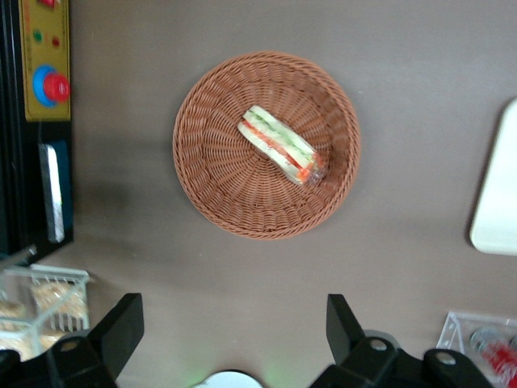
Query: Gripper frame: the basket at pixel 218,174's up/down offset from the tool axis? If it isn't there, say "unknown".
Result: 2.9 cm up
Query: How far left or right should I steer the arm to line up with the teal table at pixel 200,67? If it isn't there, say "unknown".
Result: unknown
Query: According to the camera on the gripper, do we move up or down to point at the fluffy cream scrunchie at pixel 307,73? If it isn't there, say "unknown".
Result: unknown
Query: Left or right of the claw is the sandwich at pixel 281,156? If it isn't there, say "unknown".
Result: right
